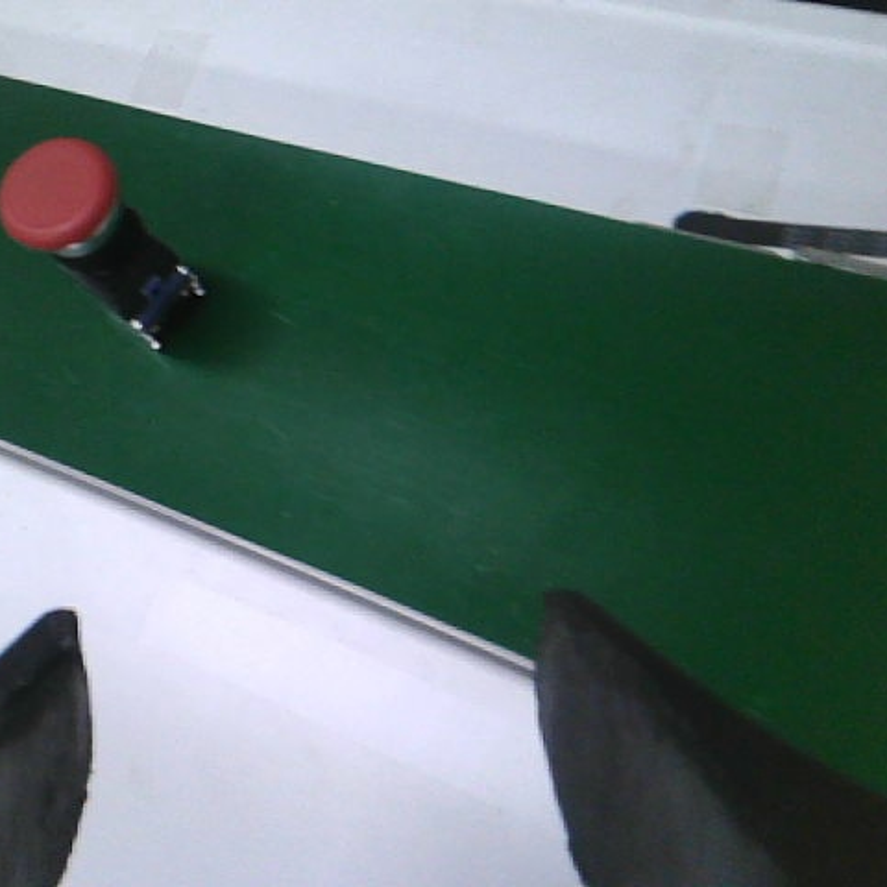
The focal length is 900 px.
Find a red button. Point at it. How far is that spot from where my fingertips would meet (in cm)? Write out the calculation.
Where the fingertips would meet: pixel (320, 669), depth: about 11.7 cm
Red button: pixel (60, 189), depth: about 25.2 cm
Ahead = object depth - fingertip depth = 25.2 - 11.7 = 13.5 cm
Right of the fingertips: about -7.1 cm
Down from the fingertips: about -9.7 cm
Distance = sqrt(ahead^2 + right^2 + down^2) = sqrt(13.5^2 + (-7.1)^2 + (-9.7)^2) = 18.1 cm
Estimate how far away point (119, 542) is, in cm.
39.0
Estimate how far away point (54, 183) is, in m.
0.253
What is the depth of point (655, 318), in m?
0.291
